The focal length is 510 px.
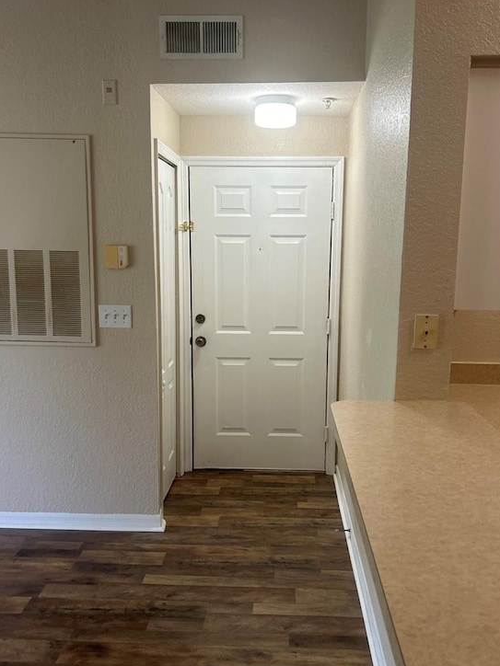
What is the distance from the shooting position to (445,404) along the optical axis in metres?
1.70

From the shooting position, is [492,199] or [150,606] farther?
[150,606]

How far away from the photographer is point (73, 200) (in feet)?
8.42

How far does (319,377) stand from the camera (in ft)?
11.2

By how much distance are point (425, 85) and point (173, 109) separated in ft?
6.06

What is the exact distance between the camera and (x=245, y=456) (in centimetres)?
353

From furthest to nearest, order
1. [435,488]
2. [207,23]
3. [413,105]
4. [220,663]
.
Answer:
[207,23] → [220,663] → [413,105] → [435,488]

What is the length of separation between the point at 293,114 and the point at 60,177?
4.15 ft

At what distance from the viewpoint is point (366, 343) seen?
2.33m

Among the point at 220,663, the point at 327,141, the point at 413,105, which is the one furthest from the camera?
the point at 327,141

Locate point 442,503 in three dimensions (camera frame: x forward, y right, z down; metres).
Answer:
(1.09, 0.42, 0.37)

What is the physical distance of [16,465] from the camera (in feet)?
9.23

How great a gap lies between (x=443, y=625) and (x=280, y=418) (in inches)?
108

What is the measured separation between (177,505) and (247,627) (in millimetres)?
1085

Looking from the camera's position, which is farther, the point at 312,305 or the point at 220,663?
the point at 312,305

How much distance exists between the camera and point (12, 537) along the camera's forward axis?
276cm

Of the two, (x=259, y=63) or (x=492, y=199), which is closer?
(x=492, y=199)

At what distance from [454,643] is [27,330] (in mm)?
2493

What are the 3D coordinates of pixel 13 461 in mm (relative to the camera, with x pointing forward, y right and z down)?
(2812, -1288, 700)

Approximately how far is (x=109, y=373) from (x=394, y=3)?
2.09 metres

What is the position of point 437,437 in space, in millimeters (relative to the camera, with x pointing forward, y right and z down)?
(1445, 538, 299)

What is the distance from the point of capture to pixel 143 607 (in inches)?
87.5

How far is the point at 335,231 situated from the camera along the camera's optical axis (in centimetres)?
323
